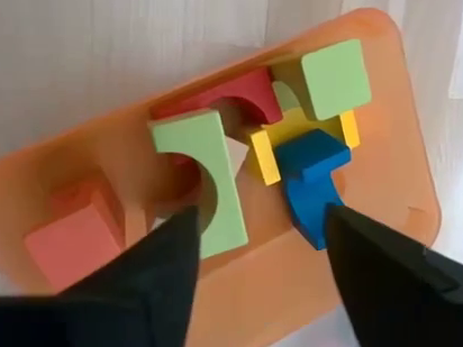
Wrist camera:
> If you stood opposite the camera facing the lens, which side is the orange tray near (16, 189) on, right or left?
right
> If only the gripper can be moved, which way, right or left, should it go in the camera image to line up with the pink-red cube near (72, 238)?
left
